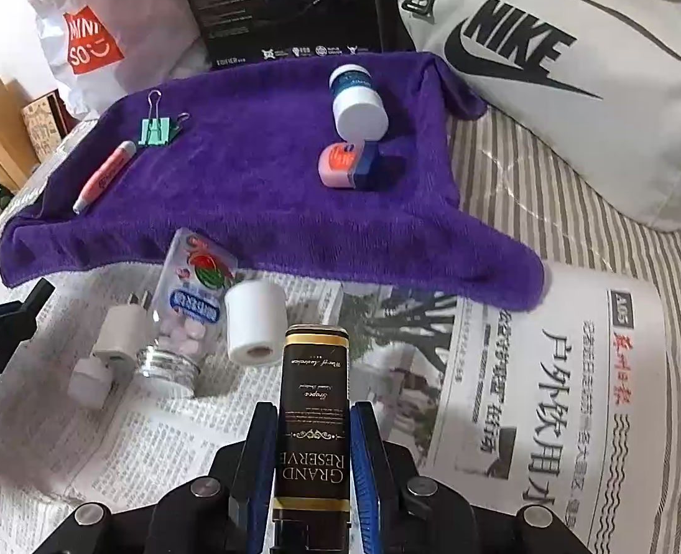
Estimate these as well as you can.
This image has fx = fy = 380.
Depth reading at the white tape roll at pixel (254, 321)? 16.2 centimeters
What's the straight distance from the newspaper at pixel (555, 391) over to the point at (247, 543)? 14.4 centimeters
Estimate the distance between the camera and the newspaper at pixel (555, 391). 14.6 centimeters
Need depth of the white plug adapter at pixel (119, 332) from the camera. 17.2 centimeters
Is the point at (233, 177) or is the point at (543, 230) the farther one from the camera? the point at (233, 177)
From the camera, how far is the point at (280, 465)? 10.2 centimeters
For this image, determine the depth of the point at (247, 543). 5.8 centimeters
